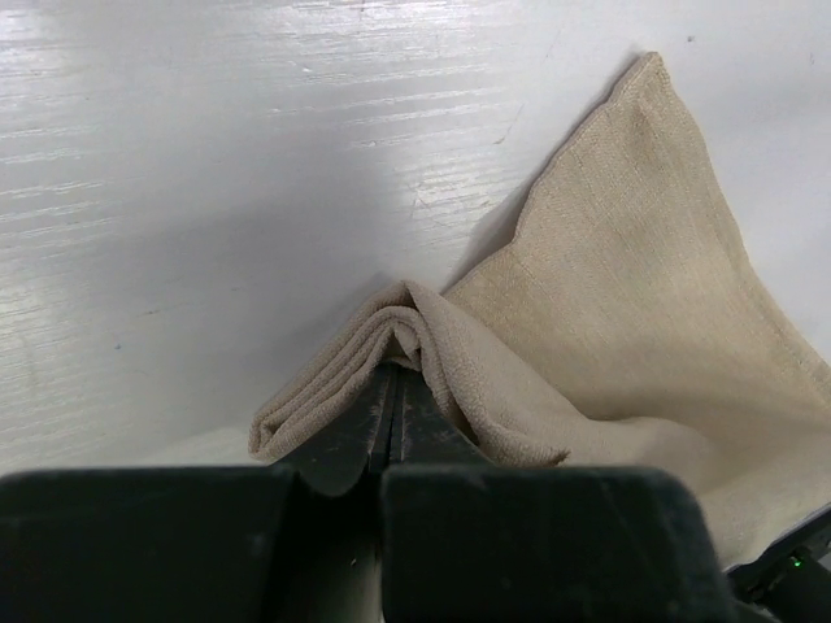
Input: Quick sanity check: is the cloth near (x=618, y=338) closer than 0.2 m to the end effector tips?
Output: Yes.
